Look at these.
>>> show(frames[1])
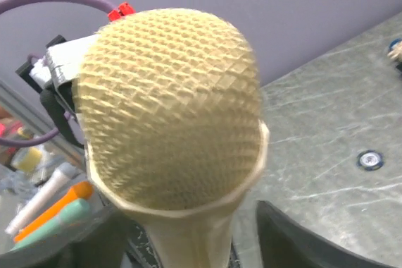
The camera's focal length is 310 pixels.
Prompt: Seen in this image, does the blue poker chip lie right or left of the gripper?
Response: right

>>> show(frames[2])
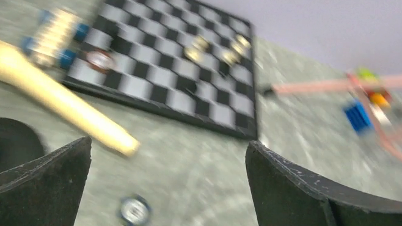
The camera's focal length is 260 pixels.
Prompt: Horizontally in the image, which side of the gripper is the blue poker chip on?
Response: left

